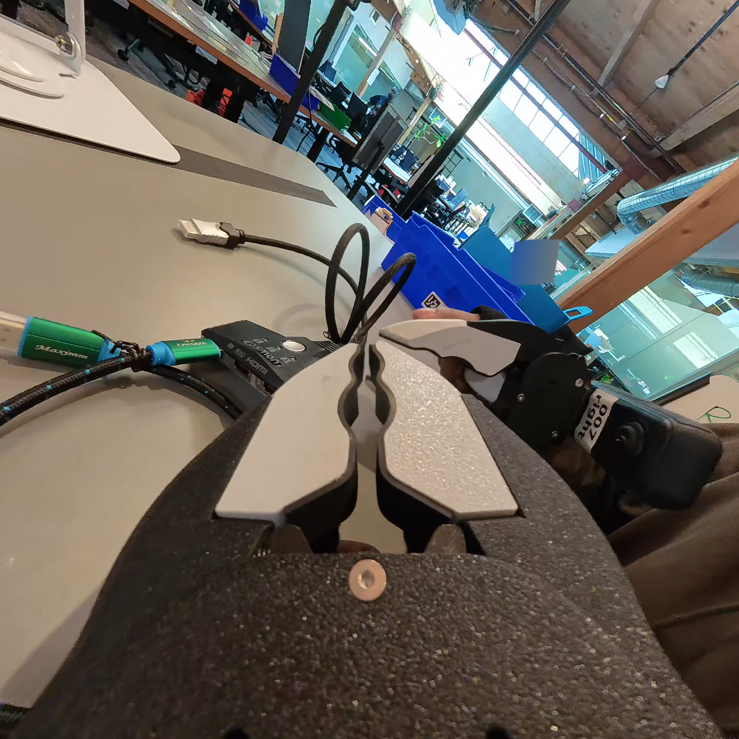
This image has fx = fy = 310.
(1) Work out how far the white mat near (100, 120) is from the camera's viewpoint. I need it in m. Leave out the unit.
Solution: 0.277
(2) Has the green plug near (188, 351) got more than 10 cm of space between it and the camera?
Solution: yes
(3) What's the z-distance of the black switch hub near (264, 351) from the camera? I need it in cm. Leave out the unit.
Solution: 18.2
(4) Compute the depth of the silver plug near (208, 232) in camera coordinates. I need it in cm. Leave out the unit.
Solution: 26.5
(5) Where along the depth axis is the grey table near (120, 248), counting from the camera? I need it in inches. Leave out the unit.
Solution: 8.2
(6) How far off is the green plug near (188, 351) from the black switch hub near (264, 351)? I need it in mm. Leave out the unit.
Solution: 39
